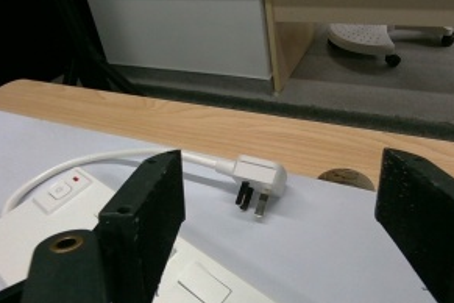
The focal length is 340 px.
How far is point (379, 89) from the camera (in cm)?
150.7
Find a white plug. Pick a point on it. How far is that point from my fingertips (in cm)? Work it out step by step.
Where the fingertips would meet: pixel (278, 171), depth ≈ 11.2 cm
White plug: pixel (261, 174), depth ≈ 23.5 cm
Ahead = object depth − fingertip depth = 23.5 − 11.2 = 12.3 cm
Right of the fingertips ≈ -0.3 cm
Down from the fingertips ≈ 0.9 cm
Distance = √(ahead² + right² + down²) = √(12.3² + (-0.3)² + 0.9²) = 12.3 cm
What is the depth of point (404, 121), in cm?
132.6
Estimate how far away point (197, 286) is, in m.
0.185
